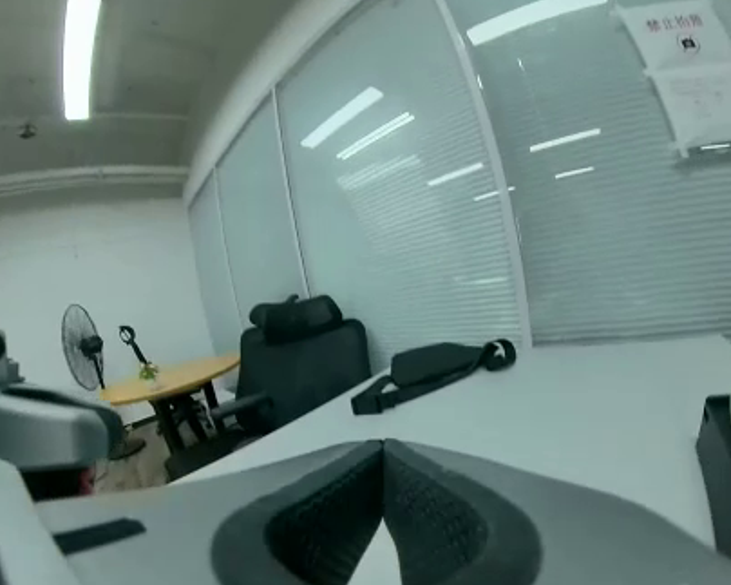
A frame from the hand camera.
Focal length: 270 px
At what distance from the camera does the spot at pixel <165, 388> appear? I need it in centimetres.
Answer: 116.5 cm
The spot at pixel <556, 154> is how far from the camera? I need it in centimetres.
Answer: 63.5 cm
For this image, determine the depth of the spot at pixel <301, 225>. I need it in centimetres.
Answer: 144.1 cm
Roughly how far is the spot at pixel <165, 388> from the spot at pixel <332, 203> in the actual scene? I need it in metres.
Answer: 1.228 m
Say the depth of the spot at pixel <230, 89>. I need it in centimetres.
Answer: 181.5 cm
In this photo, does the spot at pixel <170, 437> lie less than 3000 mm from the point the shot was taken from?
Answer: yes
